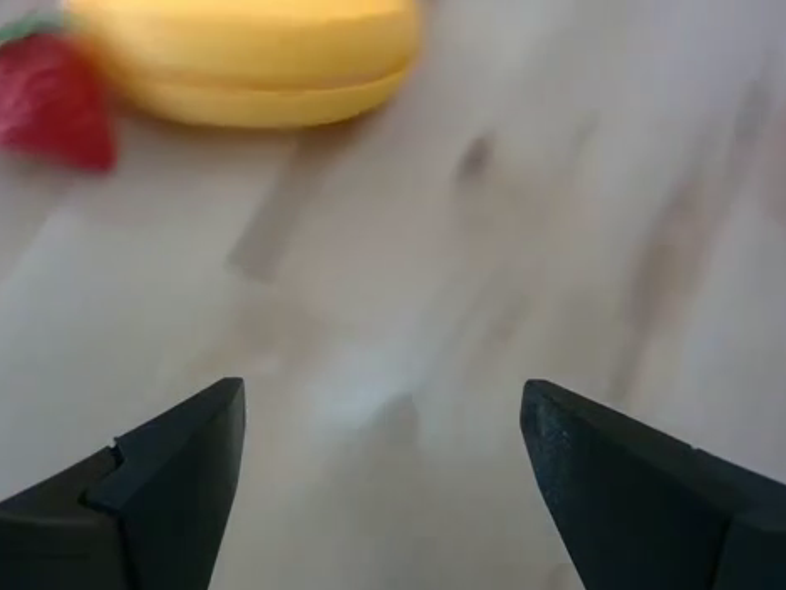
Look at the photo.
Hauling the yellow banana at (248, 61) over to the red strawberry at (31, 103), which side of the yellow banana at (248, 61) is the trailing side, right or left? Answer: right
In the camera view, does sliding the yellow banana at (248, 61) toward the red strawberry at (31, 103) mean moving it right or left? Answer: left
